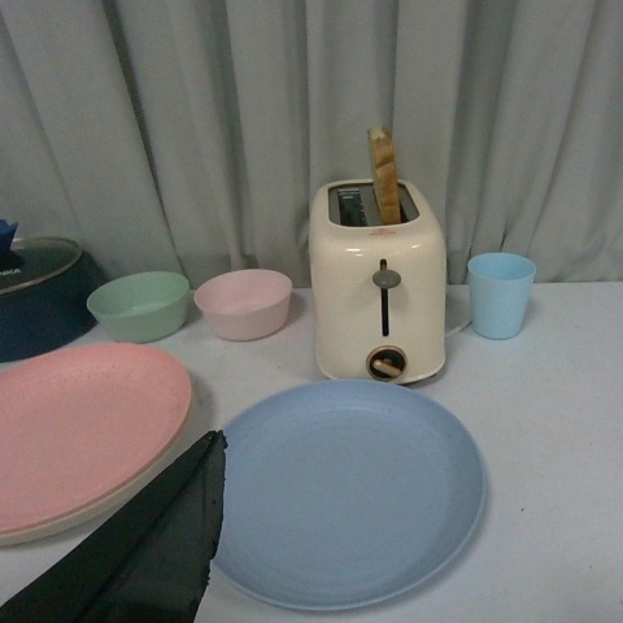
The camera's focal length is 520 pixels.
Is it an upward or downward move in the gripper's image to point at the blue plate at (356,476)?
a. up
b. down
b
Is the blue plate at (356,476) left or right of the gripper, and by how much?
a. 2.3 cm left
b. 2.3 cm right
a
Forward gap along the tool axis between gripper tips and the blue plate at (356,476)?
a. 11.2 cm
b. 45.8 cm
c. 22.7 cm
c
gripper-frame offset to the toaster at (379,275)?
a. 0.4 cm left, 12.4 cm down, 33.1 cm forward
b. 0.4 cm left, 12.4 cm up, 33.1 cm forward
a
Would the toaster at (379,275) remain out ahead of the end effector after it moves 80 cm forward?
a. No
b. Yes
a
